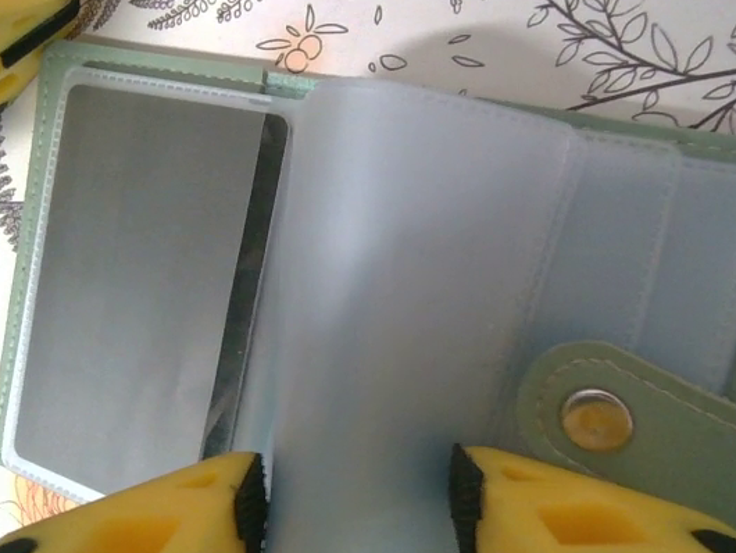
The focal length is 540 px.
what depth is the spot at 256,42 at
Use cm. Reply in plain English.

About 11.1 centimetres from the camera.

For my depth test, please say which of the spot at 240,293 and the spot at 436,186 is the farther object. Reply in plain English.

That's the spot at 240,293.

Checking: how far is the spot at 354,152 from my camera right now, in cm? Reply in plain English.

8.1 centimetres.

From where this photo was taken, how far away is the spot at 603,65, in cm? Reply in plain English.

The camera is 9.1 centimetres from the spot at 603,65.

